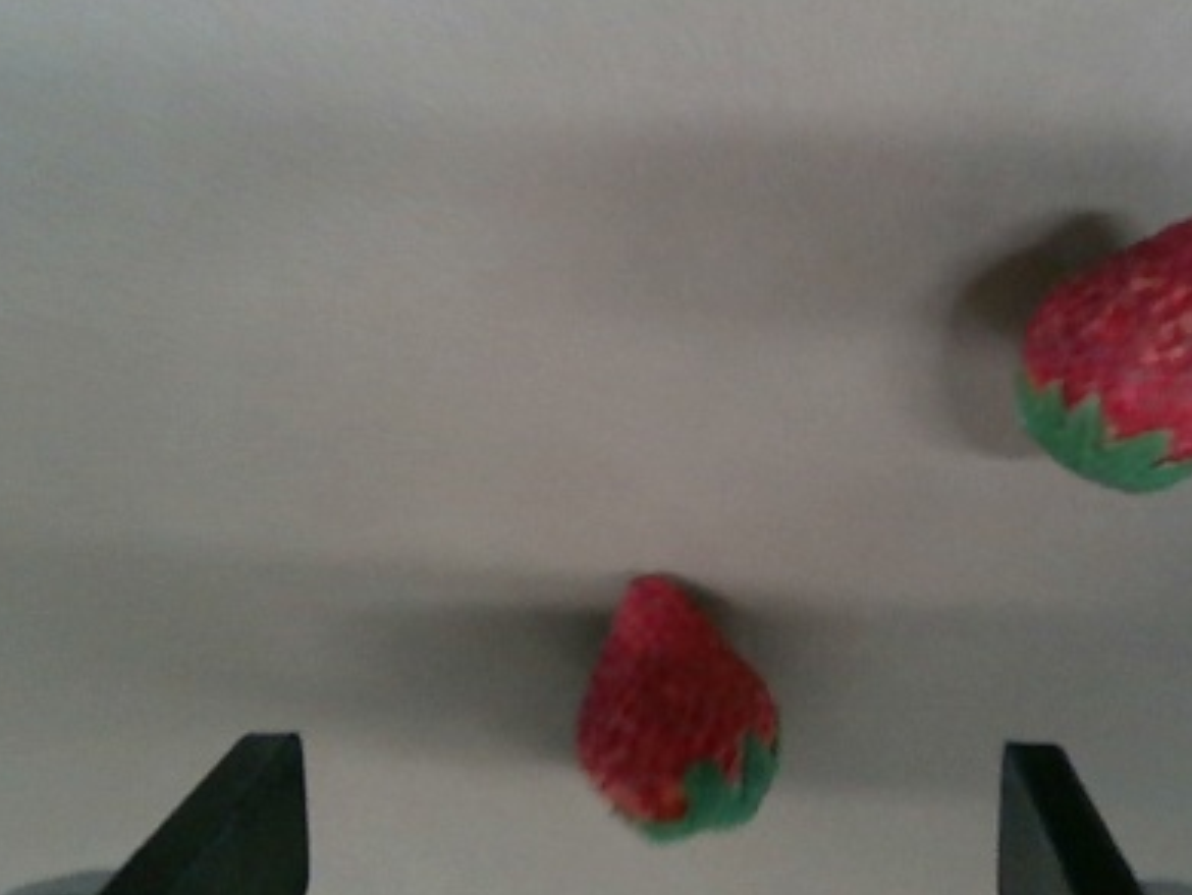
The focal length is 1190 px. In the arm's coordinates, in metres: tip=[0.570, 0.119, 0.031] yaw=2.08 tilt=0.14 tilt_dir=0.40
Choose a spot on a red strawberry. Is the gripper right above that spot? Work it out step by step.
Red strawberry: pixel (676, 722)
Going straight down, the gripper lands at: (670, 705)
Gap right in the image ≈ 0.001 m
Gap up in the image ≈ -0.003 m
Image right, in the arm's axes = (cos(yaw), sin(yaw)) = (cos(2.08), sin(2.08)) = (-0.487, 0.873)
Image up, in the arm's axes = (-sin(yaw), cos(yaw)) = (-0.873, -0.487)
Move = gap right × image right + gap up × image up = 0.001 × (-0.487, 0.873) + (-0.003) × (-0.873, -0.487) = (0.002, 0.002) m
Goal = tip + move = (0.570, 0.119) + (0.002, 0.002) = (0.572, 0.121) m
Length of the move = √(0.002² + 0.002²) = 0.003 m
Lined up (within 0.02 m)? 0.003 < 0.02, so yes
